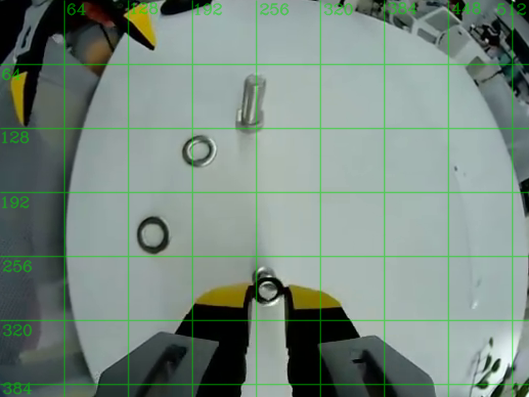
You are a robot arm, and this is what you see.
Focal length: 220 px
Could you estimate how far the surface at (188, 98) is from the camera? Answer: About 9.1 in.
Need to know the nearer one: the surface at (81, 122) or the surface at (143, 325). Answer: The surface at (143, 325) is closest.
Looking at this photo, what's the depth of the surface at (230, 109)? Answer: About 9.2 in.
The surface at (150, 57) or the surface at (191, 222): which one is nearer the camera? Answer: Going with the surface at (191, 222).
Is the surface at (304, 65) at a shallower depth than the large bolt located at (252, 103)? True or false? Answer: False
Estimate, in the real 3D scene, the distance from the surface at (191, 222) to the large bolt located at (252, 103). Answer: They're about 5.0 in apart.
